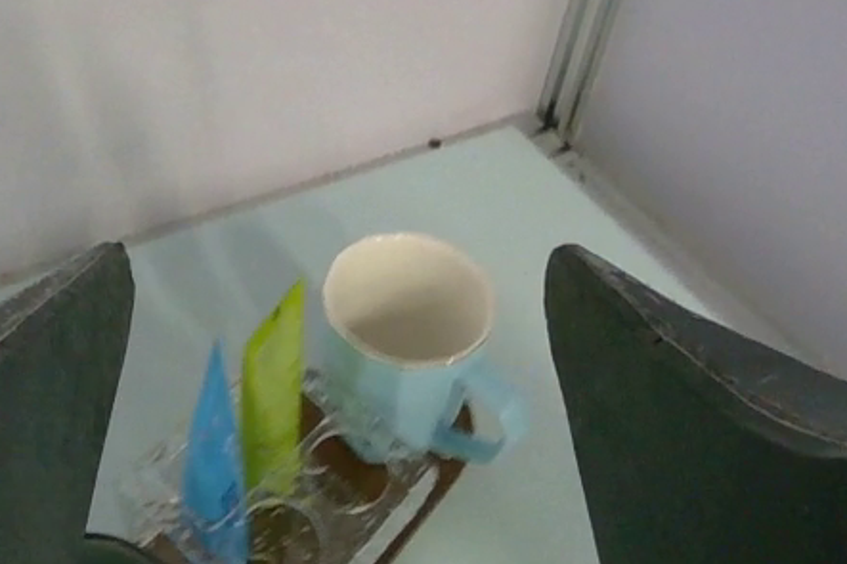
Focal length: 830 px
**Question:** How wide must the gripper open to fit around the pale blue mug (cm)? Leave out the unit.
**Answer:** 8.1

